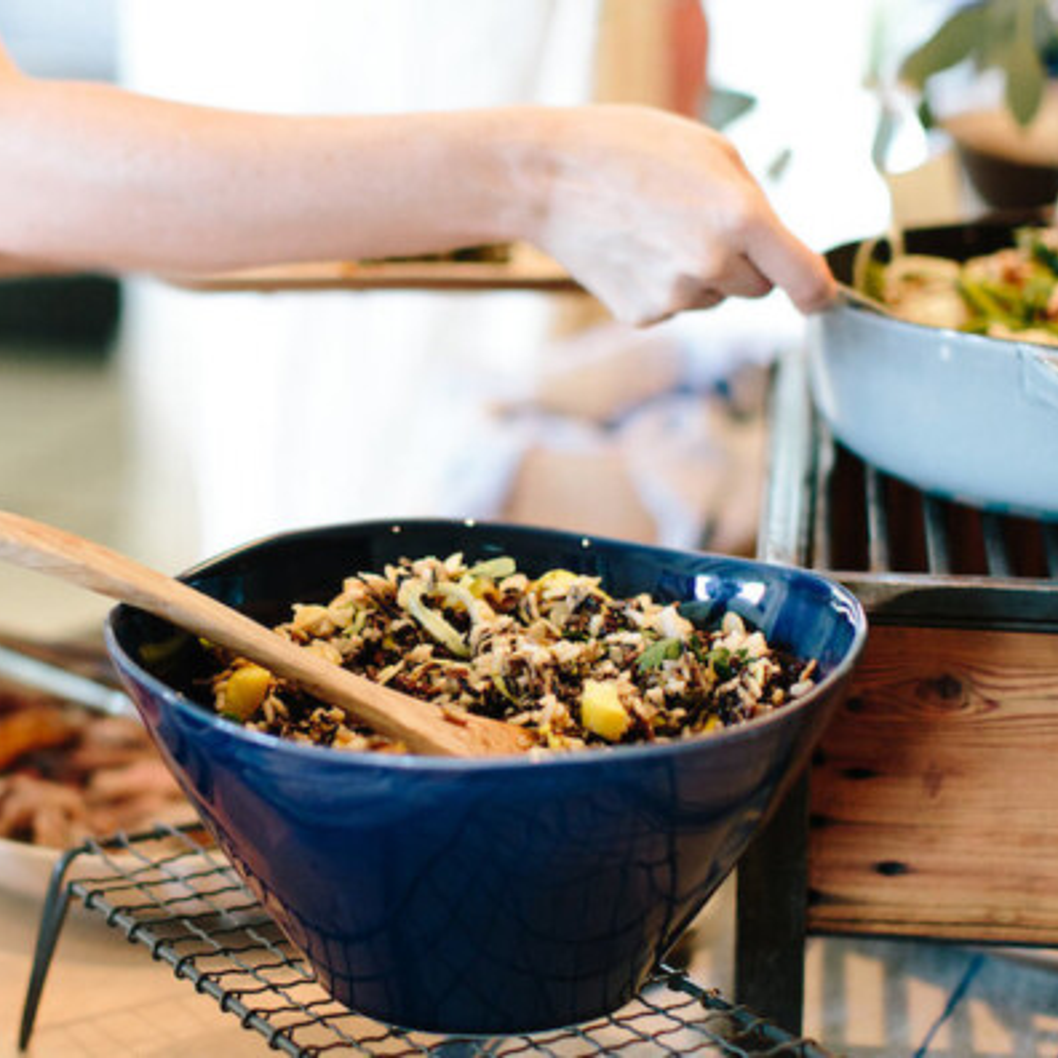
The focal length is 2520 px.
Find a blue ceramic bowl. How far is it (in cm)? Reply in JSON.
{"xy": [487, 832], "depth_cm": 84.2}
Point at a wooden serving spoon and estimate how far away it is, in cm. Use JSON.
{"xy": [196, 621], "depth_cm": 92.2}
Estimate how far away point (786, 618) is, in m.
0.984
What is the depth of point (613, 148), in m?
1.102
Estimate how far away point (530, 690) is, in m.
0.960
